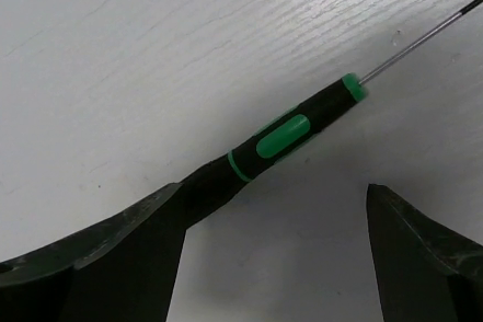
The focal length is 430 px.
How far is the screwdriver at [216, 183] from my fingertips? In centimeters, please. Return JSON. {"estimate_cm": 2.2}
